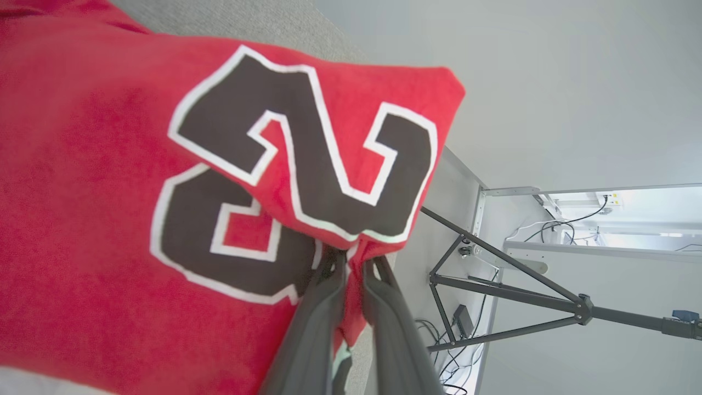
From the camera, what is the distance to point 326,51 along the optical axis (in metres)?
0.235

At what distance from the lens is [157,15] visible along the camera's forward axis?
0.504 ft

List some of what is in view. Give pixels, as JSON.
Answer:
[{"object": "garment", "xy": [99, 164]}, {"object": "shirt", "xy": [82, 274]}]

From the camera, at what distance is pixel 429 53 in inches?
20.64

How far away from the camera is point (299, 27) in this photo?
217 millimetres

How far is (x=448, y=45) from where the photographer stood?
49.5 cm

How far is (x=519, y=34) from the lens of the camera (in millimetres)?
439

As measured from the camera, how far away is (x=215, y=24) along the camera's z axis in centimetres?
17.5
